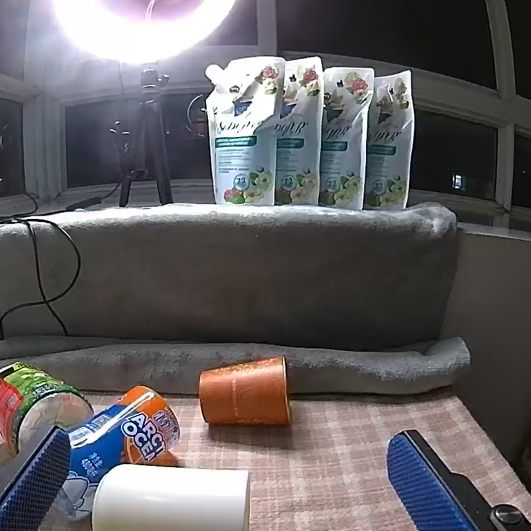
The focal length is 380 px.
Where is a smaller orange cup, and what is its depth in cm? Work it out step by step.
Location: (242, 393)
Opposite edges: (199, 398), (287, 390)
Span in the image = sqrt((287 - 199)^2 + (398 - 390)^2) = 88 px
Real span ≈ 8.4 cm
Distance = focal length * real span / span in the image = 380 * 8.4 / 88 = 36.3 cm
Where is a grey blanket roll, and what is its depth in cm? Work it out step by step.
Location: (98, 365)
Opposite edges: (175, 343), (175, 393)
Span in the image = 393 - 343 = 50 px
Real span ≈ 5.7 cm
Distance = focal length * real span / span in the image = 380 * 5.7 / 50 = 43.3 cm
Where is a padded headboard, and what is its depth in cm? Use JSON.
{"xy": [177, 272], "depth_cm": 43.0}
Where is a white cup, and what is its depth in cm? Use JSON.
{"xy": [174, 519], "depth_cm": 20.0}
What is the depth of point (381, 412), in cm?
39.0
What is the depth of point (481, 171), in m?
1.090
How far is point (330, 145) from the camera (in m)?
0.490
